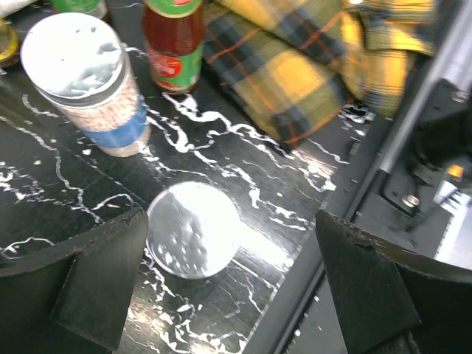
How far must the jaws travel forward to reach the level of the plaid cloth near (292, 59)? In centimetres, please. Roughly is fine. about 24 cm
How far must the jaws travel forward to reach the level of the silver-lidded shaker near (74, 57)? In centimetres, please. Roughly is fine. about 8 cm
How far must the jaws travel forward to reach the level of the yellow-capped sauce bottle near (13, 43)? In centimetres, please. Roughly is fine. about 21 cm
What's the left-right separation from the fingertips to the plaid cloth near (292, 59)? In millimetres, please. right: 65 mm
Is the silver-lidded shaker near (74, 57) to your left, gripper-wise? yes
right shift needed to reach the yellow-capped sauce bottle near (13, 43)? no
